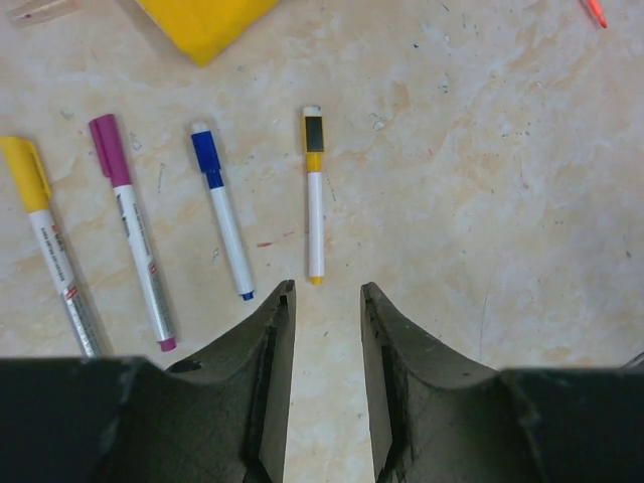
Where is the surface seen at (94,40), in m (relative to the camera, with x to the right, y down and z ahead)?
(-0.134, -0.116, 0.223)

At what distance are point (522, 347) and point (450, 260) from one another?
96 mm

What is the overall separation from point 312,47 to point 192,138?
99 millimetres

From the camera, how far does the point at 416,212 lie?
10.94 inches

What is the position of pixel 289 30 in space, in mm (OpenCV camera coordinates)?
(-24, -136, 251)

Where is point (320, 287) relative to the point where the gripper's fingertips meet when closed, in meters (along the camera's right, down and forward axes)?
(-0.005, 0.011, 0.113)

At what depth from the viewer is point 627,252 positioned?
0.33m

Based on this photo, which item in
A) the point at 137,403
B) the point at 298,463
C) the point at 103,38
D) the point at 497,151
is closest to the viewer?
the point at 137,403

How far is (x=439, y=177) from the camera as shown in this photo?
28.1cm

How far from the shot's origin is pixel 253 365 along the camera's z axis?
7.6 centimetres

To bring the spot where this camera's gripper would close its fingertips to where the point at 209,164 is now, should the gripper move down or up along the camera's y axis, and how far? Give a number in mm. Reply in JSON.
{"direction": "up", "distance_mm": 65}

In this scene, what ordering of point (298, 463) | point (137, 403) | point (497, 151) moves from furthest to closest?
point (497, 151), point (298, 463), point (137, 403)

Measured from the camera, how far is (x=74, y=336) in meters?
0.23

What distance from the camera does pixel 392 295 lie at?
0.904 feet

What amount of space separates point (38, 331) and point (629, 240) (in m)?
0.44

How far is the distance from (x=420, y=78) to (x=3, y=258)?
0.28 metres

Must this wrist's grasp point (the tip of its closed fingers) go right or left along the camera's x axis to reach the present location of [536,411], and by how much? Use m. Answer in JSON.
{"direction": "right", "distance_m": 0.016}

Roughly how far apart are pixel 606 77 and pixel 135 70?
0.35m

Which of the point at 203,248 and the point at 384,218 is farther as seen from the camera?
the point at 384,218

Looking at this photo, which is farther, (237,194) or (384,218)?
(384,218)

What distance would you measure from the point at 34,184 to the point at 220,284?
11.4cm

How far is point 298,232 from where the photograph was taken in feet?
0.84

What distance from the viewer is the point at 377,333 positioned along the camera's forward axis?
3.82 inches

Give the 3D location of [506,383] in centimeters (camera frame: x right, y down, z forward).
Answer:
(1.5, 1.2, 3.4)

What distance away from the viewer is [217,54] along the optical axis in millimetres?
240

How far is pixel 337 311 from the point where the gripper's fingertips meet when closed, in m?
0.12

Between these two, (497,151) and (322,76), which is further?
(497,151)
